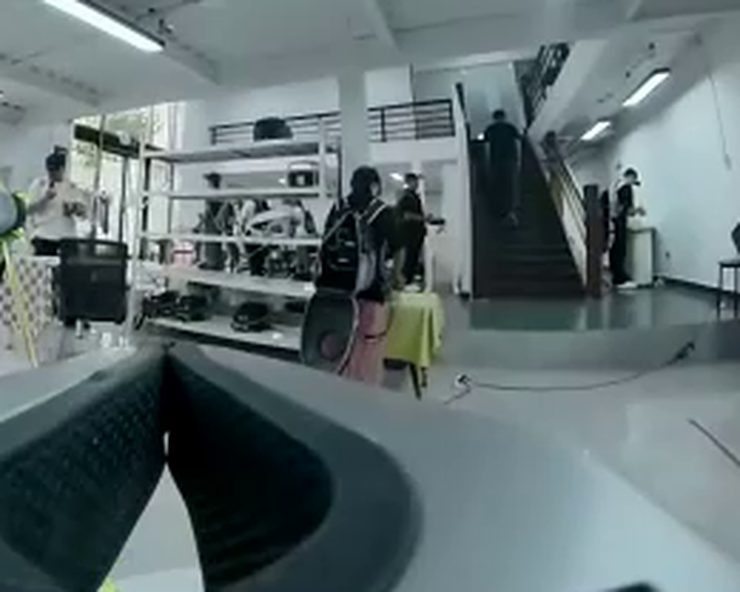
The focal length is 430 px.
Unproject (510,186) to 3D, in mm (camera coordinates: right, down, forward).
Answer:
(2156, -1503, 6786)

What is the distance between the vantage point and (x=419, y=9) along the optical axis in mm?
3207

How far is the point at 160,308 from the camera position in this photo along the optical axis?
4.19 m

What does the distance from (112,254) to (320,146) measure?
189.8 centimetres

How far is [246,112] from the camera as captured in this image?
230.61 inches

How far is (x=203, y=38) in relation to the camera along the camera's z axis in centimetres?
324.8

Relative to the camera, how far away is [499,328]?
431.5 centimetres

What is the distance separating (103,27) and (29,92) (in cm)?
253.6

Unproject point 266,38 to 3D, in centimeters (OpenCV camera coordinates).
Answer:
(-79.8, -230.7, 341.2)

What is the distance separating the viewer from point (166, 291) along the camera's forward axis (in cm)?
428.8

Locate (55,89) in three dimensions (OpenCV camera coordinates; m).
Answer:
(-3.398, -2.164, 3.497)

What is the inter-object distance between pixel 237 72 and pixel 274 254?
1944 mm

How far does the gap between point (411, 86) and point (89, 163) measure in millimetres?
6020

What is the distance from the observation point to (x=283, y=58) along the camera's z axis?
3.81 m

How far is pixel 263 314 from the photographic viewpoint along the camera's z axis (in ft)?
14.17

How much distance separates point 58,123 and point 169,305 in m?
2.67

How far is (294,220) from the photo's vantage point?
3.77 metres
